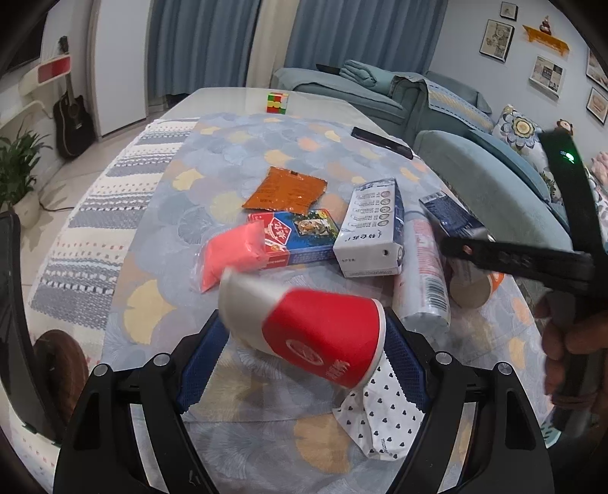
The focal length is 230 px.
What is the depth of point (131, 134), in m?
1.20
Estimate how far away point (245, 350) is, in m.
0.15
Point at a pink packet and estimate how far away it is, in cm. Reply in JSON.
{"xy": [231, 258], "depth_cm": 17.5}
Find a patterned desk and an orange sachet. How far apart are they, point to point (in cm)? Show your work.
Patterned desk: at (265, 159), depth ≈ 34.6 cm
Orange sachet: at (287, 189), depth ≈ 28.5 cm
Difference across the image ≈ 7.9 cm
Depth difference = 34.6 − 28.5 = 6.1 cm
Straight-line distance = √(difference across the image² + depth difference²) = √(7.9² + 6.1²) = 10.0 cm
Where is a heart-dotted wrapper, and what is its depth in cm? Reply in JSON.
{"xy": [383, 418], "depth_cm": 12.9}
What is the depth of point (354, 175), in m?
0.37
